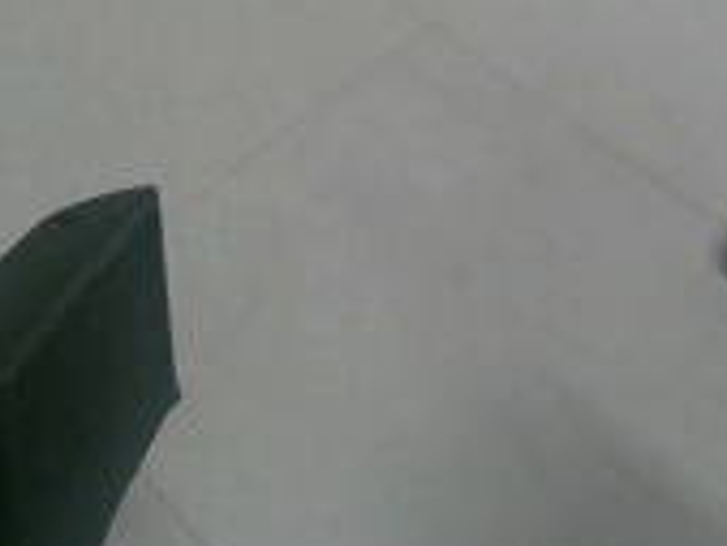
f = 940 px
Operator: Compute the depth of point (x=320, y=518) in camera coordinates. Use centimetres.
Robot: Approximately 13.4 cm.
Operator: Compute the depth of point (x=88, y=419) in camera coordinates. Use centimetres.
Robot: Approximately 8.1 cm.
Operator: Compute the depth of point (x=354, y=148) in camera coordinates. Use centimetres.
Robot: Approximately 16.6 cm.
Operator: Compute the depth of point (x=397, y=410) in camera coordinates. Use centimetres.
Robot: Approximately 14.1 cm.
